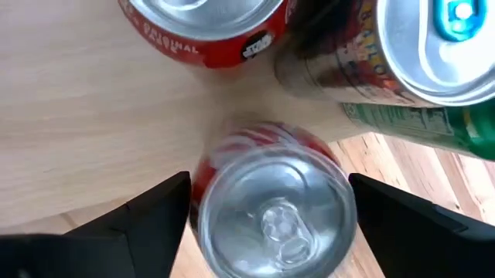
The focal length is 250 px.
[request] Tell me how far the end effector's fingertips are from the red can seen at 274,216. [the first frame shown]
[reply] The red can seen at 274,216 is 0.027 m away.
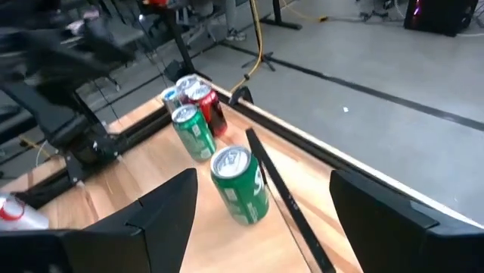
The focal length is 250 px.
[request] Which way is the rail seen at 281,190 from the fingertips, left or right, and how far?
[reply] Looks like 0.026 m right.
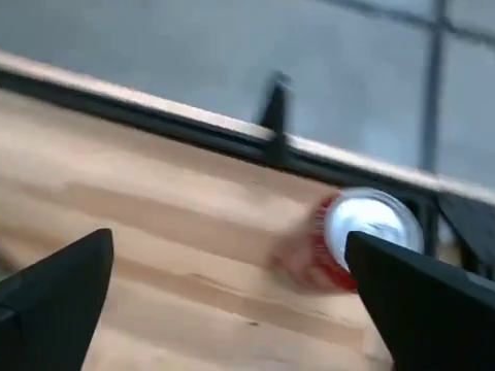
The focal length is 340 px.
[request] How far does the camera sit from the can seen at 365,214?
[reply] It's roughly 0.196 m from the lens.
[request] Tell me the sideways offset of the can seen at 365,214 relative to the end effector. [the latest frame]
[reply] Best guess: 0.083 m right.
